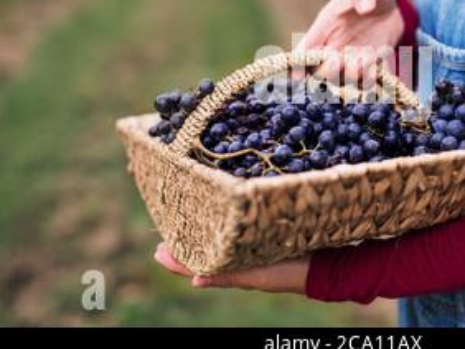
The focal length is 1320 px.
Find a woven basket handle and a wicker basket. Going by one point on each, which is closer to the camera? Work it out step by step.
Woven basket handle: pixel (264, 73), depth: about 120.6 cm
Wicker basket: pixel (312, 196), depth: about 108.3 cm
Depths: 108.3 < 120.6
Answer: wicker basket
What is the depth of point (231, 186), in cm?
106.2
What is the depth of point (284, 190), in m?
1.071
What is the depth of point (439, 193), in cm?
114.7
